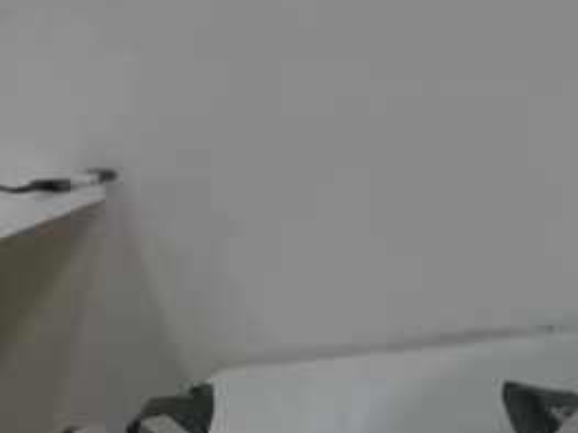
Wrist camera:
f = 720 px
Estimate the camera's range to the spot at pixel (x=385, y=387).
About 629mm.
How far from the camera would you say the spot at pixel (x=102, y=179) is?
About 748mm.
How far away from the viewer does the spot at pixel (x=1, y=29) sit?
About 756mm.
